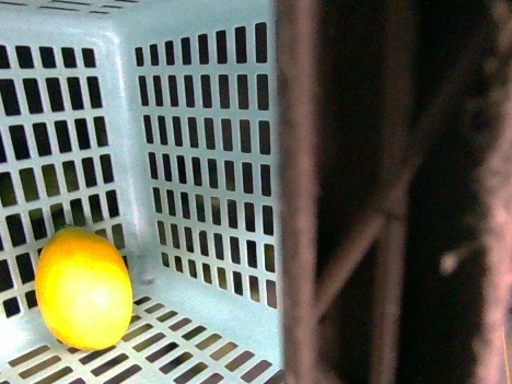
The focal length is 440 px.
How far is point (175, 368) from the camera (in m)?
0.284
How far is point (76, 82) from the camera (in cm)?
29.0
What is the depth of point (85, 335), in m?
0.275
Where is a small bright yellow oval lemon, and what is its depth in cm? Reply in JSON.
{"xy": [83, 289], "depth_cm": 27.0}
